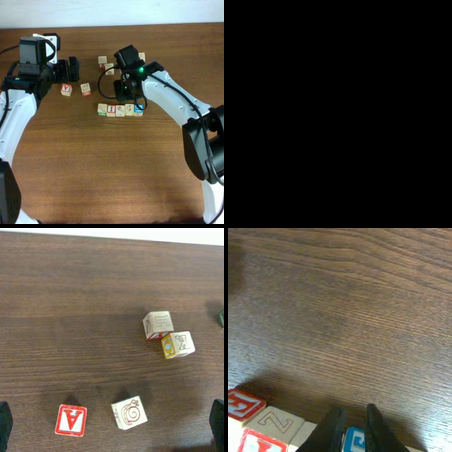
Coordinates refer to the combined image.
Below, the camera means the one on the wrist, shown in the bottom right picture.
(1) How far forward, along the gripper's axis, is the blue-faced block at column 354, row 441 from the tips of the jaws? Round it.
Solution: That'd be 2 centimeters.
